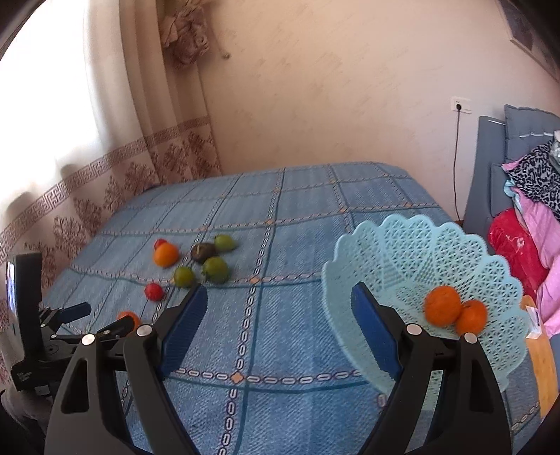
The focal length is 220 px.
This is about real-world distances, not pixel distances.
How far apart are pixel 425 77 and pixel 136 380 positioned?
143.8 centimetres

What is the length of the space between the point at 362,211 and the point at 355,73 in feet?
3.197

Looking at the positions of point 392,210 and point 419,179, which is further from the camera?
point 419,179

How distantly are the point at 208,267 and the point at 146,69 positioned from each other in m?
0.861

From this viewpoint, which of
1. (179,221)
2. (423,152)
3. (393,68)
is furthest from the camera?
(423,152)

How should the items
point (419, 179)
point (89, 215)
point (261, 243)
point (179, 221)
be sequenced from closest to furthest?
1. point (261, 243)
2. point (179, 221)
3. point (89, 215)
4. point (419, 179)

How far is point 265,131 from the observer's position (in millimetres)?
1126

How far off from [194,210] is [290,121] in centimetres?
86.2

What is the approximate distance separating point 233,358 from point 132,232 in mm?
386

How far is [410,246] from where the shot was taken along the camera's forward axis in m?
0.223

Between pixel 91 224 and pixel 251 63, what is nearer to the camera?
pixel 91 224

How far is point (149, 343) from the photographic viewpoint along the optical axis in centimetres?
6.1

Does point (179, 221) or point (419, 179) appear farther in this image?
point (419, 179)

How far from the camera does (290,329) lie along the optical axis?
20.2 cm

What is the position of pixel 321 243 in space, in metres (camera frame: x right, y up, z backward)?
(0.058, -0.022, -0.302)

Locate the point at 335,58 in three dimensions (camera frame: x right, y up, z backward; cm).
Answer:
(28.8, 87.3, -84.3)

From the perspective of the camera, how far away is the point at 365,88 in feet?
2.991

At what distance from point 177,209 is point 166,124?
0.527 meters

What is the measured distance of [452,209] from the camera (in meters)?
1.196

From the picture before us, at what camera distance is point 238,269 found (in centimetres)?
28.7

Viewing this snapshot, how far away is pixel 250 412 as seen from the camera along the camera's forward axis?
133 millimetres

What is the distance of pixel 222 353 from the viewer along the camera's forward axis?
0.187m

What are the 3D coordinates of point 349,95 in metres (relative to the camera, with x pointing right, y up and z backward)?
(0.368, 0.696, -0.951)
